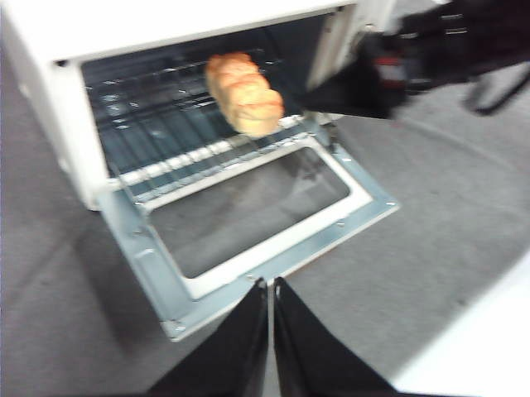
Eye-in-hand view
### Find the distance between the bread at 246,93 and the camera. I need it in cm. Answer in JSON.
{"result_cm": 40.0}

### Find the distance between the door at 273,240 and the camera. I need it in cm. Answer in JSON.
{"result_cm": 38.2}

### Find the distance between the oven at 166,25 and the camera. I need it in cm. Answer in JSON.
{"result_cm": 27.6}

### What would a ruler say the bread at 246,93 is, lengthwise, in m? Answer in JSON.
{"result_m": 0.117}

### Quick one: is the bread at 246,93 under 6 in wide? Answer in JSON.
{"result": true}

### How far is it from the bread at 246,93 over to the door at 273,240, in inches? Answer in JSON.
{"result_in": 6.3}

